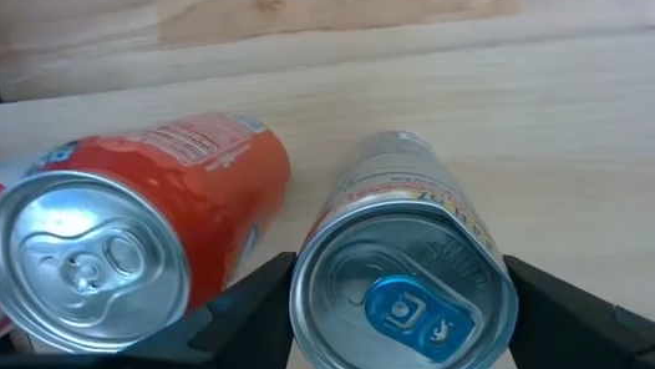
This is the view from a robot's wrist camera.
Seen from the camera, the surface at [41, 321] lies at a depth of 11.3 centimeters.
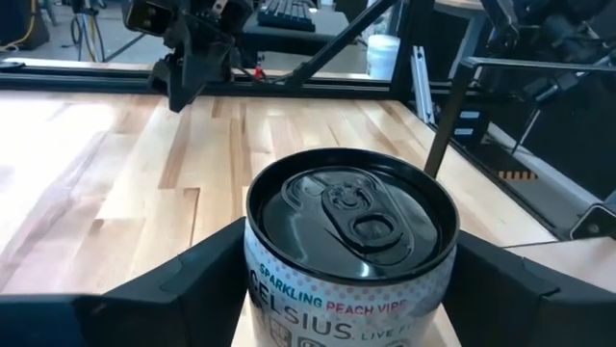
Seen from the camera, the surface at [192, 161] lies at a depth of 36.9 centimeters.
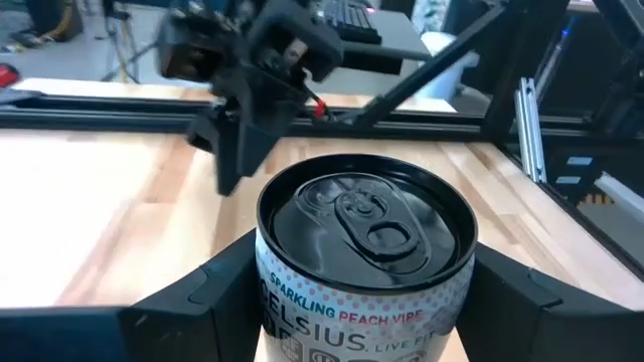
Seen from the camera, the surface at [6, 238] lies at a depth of 27.5 centimeters.
